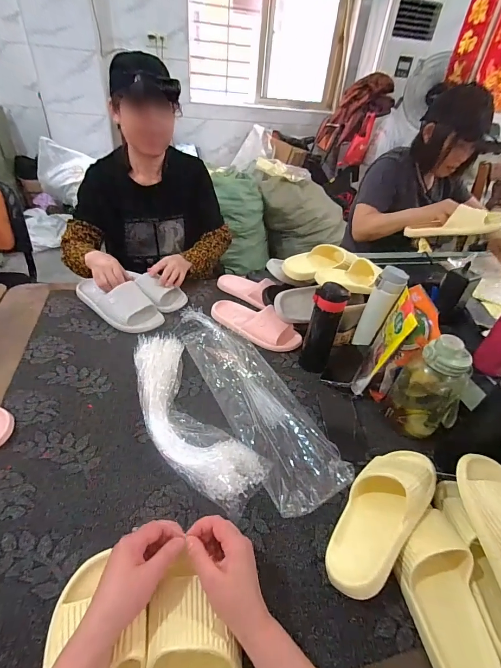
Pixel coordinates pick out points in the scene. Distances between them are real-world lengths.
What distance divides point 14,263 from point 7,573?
2.36m

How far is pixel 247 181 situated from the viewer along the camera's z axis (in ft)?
6.66

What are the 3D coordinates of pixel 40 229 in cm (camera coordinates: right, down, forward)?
(-150.4, -74.7, 236.8)

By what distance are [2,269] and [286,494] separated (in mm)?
2412

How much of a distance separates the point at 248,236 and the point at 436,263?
1.33 metres

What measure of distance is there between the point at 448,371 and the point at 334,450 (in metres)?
0.24

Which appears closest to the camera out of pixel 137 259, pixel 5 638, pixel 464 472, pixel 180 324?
pixel 5 638

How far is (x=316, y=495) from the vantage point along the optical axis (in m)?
0.55

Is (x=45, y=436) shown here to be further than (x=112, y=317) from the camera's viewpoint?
No

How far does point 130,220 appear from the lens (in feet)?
3.47

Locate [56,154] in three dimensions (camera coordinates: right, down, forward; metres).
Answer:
(-1.376, -1.268, 2.342)

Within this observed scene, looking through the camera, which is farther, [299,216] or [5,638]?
[299,216]

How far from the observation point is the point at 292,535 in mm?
504

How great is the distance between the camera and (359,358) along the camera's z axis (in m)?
0.83

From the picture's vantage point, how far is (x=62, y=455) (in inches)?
22.12

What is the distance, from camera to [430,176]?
1.22m

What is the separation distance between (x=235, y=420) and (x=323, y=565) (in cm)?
27.6

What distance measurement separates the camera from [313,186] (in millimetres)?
2133

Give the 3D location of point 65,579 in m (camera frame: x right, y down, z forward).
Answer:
(-0.241, 0.321, 0.432)

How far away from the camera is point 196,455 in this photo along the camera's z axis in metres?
0.56

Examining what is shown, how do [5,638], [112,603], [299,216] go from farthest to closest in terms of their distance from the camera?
[299,216] → [5,638] → [112,603]

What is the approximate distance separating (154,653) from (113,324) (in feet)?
2.09

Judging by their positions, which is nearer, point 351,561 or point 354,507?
point 351,561
